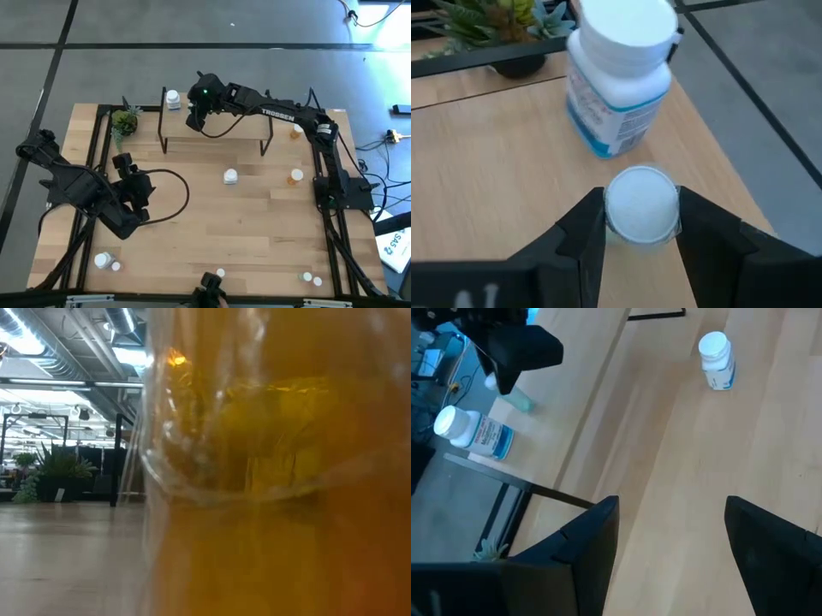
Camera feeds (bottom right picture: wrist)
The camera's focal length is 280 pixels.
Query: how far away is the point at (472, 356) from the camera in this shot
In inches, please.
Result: Approximately 119.4 in.
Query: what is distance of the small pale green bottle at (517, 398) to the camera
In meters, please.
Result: The depth is 0.409 m.
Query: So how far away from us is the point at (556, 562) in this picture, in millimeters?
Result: I'd say 62 mm.
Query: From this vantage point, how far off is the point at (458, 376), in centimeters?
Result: Depth: 304.8 cm.
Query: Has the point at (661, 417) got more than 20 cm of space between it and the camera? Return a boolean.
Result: true
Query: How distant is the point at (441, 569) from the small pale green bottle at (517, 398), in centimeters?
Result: 40.2 cm or so.
